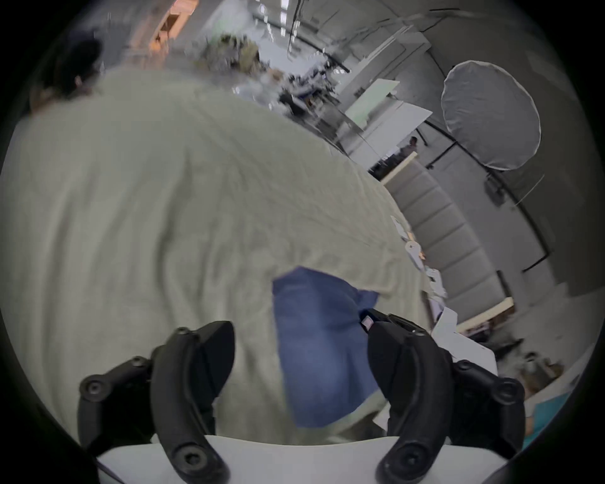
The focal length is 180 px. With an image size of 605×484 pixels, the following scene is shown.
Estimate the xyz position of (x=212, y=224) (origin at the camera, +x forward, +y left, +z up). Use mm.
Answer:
(211, 115, 24)

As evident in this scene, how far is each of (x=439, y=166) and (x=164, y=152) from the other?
31.504 ft

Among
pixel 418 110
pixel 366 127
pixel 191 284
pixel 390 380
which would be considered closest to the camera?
pixel 390 380

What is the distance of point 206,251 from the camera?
18.6cm

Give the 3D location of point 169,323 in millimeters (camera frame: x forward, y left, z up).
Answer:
(121, 120, -73)

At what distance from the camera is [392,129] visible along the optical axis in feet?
8.132

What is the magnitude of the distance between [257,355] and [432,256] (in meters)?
1.060

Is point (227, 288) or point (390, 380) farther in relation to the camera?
point (227, 288)

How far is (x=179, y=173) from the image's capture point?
0.703 feet

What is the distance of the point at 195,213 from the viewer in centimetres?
20.1

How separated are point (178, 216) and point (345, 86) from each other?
5990mm

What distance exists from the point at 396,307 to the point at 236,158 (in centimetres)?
51.1

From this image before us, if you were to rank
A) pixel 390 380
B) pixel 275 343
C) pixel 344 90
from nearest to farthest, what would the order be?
pixel 390 380, pixel 275 343, pixel 344 90

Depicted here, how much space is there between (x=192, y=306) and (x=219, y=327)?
0.271ft

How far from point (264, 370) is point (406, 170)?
141.8cm

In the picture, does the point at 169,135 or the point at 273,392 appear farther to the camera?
the point at 169,135

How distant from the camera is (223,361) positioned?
0.269 feet

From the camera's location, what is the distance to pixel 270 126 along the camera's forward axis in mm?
564

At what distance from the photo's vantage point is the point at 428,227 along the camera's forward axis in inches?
36.06

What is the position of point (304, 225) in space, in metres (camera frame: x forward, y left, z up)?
(0.335, -0.003, 0.033)

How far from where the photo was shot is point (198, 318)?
0.468 feet

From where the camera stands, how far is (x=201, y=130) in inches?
12.01
